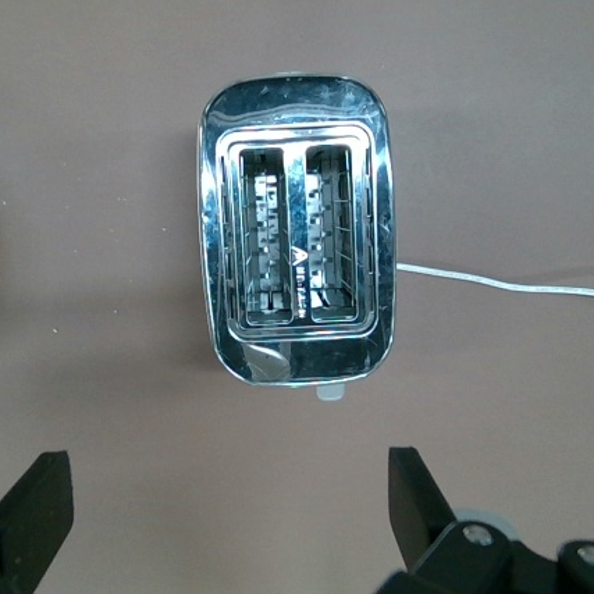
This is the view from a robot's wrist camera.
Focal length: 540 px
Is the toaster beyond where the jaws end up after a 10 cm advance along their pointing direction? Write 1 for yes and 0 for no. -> 1
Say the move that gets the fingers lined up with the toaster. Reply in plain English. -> Go 3.7 cm to the right and 5.7 cm up.
